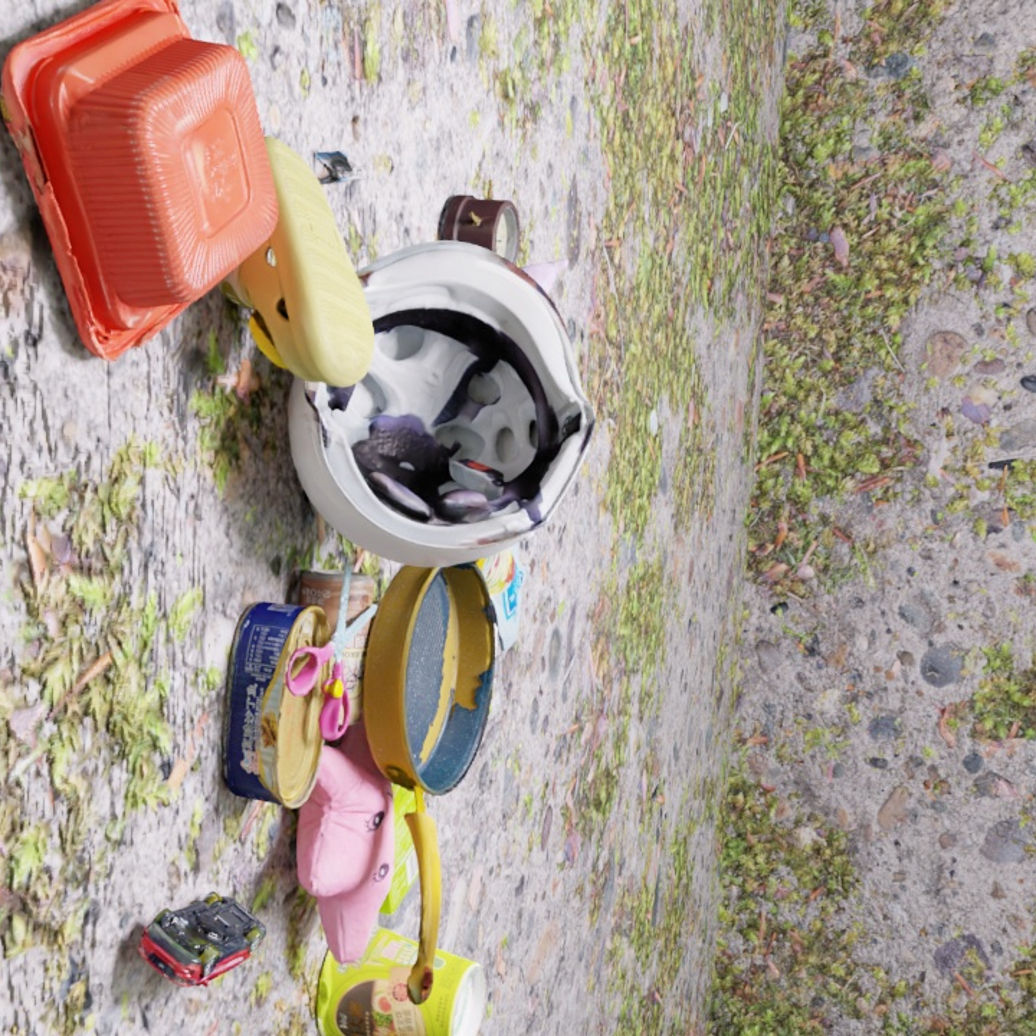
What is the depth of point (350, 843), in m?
1.024
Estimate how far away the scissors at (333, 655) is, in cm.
96.5
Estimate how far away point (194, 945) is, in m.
0.877
